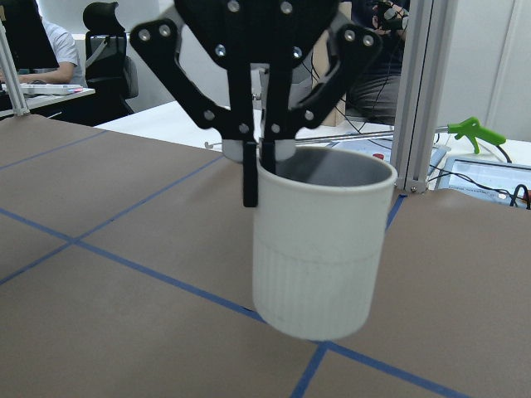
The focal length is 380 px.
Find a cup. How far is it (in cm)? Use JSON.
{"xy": [321, 211], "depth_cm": 20.5}
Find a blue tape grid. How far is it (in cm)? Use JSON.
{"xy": [161, 277], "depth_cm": 49.0}
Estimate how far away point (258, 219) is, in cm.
23.5
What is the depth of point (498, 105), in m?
2.218
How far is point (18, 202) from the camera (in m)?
0.683
